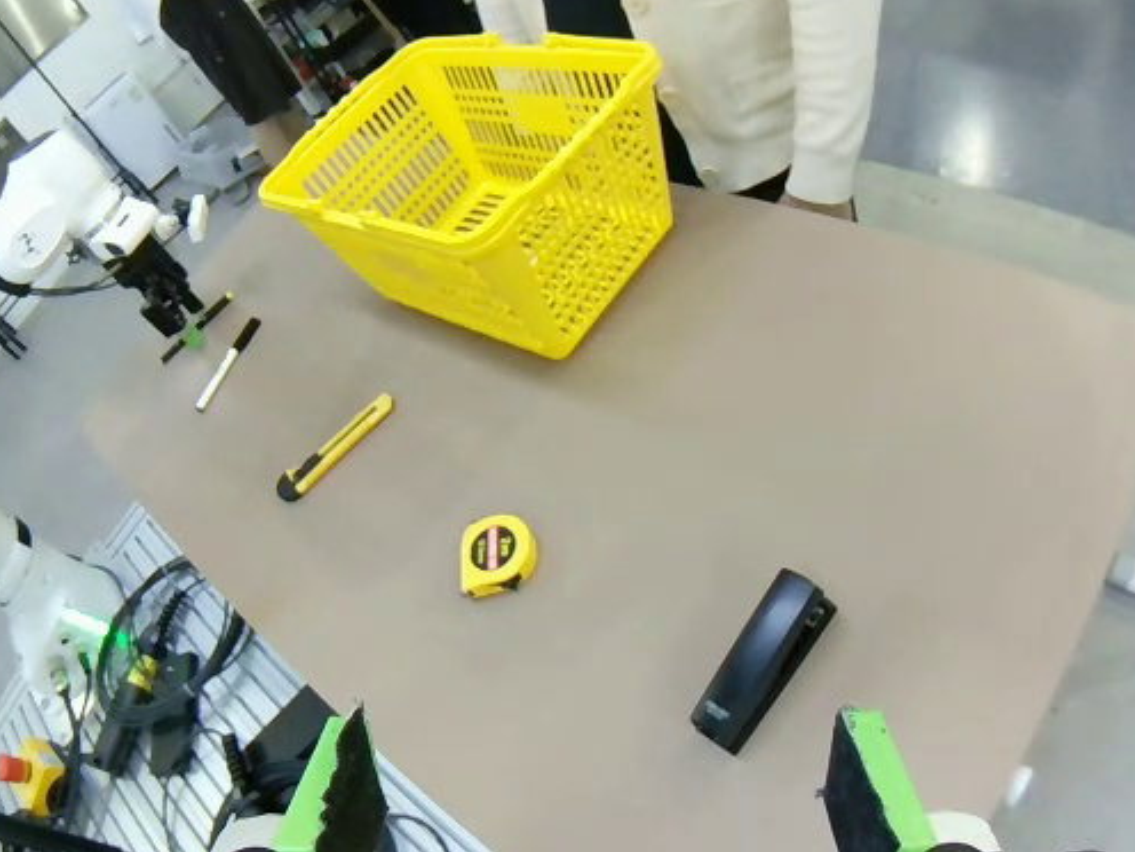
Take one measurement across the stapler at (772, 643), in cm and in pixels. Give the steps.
Real size ≈ 11.5 cm
Edges: (709, 740), (813, 583)
Apparent size = √((813 - 709)² + (740 - 583)²) = 188 px
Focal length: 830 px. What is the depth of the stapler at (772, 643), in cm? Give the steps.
Distance = focal length · real size / apparent size = 830 · 11.5 / 188 = 50.8 cm
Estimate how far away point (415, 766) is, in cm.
57.9
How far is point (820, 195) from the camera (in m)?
0.816
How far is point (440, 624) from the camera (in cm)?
64.0
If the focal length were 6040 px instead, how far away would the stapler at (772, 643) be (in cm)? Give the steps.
Distance = focal length · real size / apparent size = 6040 · 11.5 / 188 = 369.5 cm
